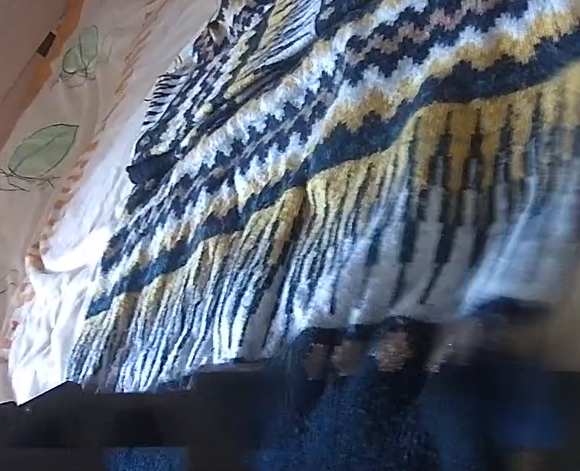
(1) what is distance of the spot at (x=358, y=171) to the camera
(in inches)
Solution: 8.8 inches
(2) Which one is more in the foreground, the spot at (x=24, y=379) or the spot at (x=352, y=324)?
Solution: the spot at (x=352, y=324)
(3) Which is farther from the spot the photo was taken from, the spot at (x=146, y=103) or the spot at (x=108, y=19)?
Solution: the spot at (x=108, y=19)
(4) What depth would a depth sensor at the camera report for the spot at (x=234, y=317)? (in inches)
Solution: 9.0 inches
